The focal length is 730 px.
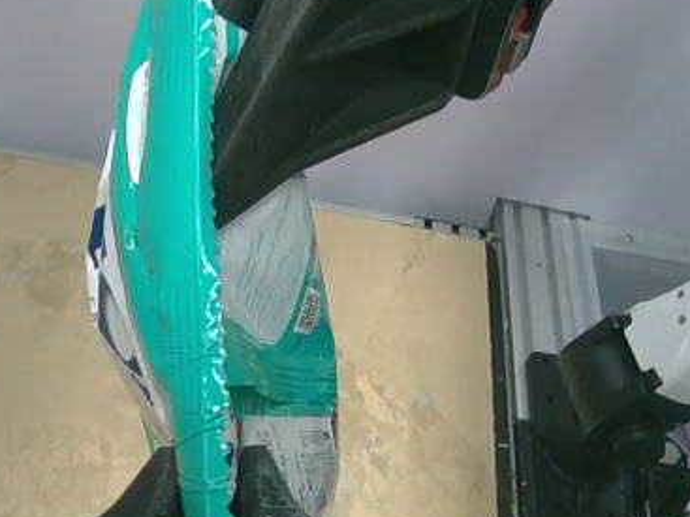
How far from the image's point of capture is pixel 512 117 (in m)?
0.74

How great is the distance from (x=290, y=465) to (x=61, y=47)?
0.65 m

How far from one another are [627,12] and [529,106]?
109 millimetres

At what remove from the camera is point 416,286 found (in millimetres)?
723

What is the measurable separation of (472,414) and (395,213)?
0.891 ft

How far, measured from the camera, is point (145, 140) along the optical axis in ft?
0.38

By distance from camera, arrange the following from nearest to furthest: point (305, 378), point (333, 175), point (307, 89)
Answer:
point (307, 89), point (305, 378), point (333, 175)

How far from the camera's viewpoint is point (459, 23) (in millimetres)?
172

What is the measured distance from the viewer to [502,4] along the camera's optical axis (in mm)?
172

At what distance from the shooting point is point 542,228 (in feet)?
2.63

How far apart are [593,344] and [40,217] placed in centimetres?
50.6

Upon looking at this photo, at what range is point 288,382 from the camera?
17.4 centimetres

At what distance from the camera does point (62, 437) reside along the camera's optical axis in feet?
1.78

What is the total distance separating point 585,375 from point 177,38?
0.47 meters

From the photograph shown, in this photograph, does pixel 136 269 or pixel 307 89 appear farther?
pixel 307 89

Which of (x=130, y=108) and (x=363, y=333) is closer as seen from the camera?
(x=130, y=108)

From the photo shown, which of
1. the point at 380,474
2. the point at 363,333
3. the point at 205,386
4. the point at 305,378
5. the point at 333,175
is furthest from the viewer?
the point at 333,175

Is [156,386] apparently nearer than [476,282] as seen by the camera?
Yes

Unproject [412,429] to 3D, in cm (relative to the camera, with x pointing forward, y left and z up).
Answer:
(61.3, -5.6, -14.4)

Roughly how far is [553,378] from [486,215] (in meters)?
0.23

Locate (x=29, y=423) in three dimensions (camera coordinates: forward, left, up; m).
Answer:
(0.544, 0.249, -0.130)

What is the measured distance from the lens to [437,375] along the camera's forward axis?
65.6cm

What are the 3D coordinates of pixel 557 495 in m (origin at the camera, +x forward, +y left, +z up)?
(0.583, -0.167, -0.187)
